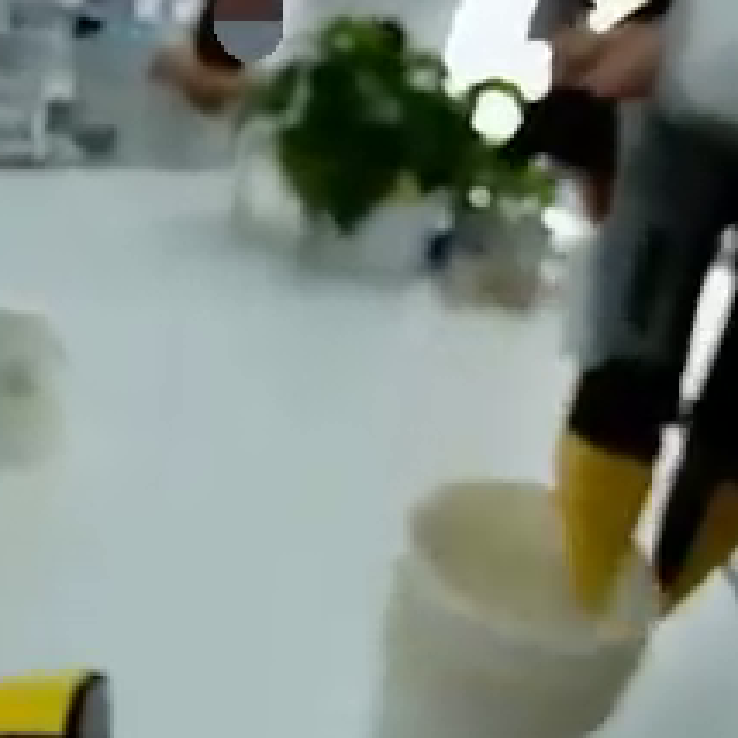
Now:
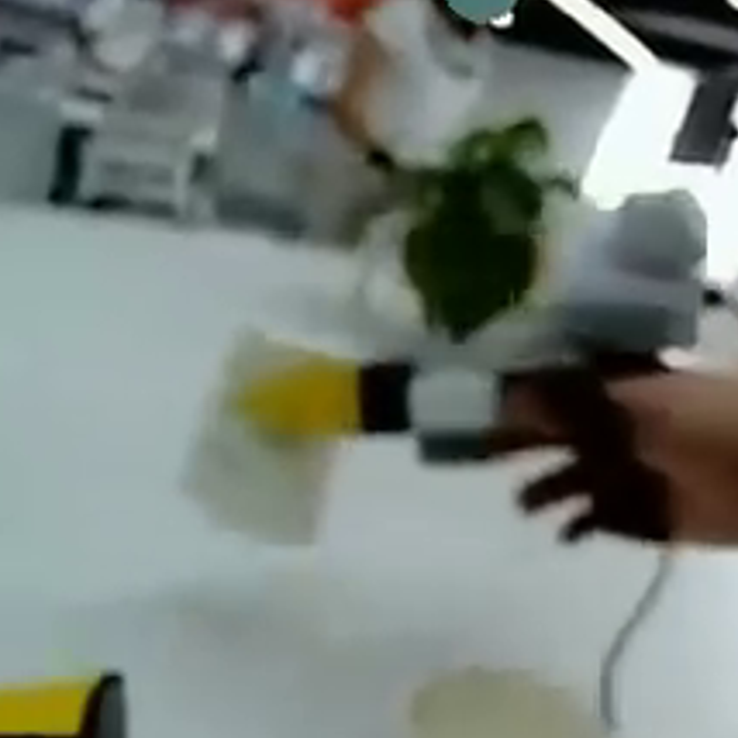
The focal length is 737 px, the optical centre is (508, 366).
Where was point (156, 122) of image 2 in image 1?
[6, 81]
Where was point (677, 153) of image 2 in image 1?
[534, 31]
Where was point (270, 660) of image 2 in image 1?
[228, 564]
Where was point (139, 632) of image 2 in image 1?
[91, 563]
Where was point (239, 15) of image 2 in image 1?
out of view
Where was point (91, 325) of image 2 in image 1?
out of view
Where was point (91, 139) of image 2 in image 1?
out of view
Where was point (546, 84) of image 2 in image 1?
out of view
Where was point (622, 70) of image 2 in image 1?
out of view
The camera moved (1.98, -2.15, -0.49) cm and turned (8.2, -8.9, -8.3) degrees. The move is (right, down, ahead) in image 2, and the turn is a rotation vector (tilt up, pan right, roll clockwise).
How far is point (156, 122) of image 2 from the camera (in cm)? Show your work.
In image 1: (6, 81)
Lens distortion: too large to triangulate
Depth: about 264.0 cm
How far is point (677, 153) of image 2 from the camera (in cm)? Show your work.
In image 1: (534, 31)
Lens distortion: too large to triangulate
Depth: about 240.2 cm
